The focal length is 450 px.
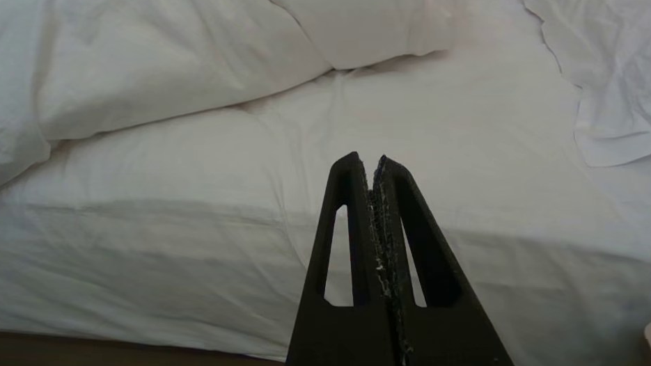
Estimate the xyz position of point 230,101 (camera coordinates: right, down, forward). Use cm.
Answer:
(-11.6, -9.9, 55.4)

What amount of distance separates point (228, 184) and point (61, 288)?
26.0cm

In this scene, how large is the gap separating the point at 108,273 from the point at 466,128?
0.449 m

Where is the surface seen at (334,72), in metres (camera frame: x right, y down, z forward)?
(0.013, -0.154, 0.628)

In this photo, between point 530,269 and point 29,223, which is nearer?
point 530,269

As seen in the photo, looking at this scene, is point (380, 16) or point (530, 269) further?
point (380, 16)

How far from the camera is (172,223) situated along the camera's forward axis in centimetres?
48.1

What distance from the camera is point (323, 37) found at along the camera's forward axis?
551mm

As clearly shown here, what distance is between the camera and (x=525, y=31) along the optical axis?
2.427 feet

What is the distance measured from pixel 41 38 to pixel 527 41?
0.661 meters

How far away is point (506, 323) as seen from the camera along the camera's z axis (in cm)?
46.2

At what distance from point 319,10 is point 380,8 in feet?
0.257

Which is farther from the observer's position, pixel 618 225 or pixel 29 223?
pixel 29 223

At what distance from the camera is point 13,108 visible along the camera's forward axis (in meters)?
0.458

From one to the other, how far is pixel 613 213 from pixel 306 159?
31.2 cm

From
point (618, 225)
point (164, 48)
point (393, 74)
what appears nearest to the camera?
point (618, 225)

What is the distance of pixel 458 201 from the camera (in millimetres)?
441

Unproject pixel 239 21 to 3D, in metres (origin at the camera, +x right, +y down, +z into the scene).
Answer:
(-0.096, -0.182, 0.510)

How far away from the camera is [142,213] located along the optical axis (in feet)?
1.587

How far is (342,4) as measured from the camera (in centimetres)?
53.7

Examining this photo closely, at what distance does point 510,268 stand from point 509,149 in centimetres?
13.4

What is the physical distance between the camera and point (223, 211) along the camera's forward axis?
0.466m

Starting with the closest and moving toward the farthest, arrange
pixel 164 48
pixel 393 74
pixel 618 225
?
pixel 618 225 → pixel 164 48 → pixel 393 74
